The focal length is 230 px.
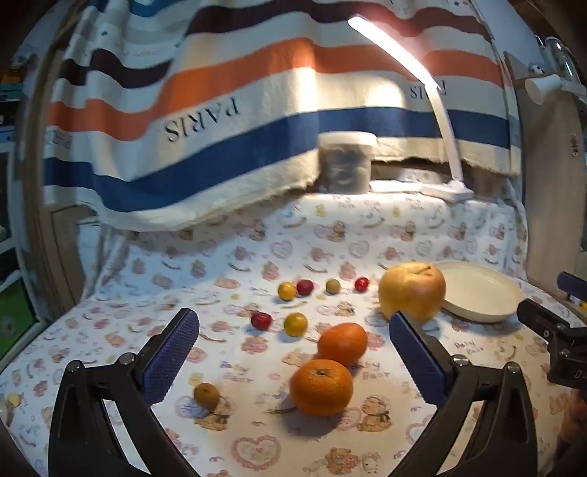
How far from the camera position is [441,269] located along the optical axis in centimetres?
35.6

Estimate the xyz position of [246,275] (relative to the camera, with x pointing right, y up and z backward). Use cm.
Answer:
(-7.9, -5.2, -38.2)

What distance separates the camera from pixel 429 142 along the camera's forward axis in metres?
0.406

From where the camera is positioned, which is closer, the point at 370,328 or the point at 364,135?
the point at 370,328

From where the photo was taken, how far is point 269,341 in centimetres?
24.2

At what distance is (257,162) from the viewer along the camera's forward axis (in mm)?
308

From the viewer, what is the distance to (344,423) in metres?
0.133

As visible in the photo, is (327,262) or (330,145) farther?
(327,262)

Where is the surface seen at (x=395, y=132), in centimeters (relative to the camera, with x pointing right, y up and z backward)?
(19.9, 21.7, -36.2)

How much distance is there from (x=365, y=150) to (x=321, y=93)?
14.9 centimetres

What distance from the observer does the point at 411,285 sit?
218 mm

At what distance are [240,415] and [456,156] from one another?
0.539m

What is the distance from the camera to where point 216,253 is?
1.245 ft

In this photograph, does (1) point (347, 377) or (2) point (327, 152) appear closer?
(1) point (347, 377)

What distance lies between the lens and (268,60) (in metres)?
0.263

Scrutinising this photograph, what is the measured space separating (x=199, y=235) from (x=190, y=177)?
0.362ft

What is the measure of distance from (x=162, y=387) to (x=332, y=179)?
1.223 feet
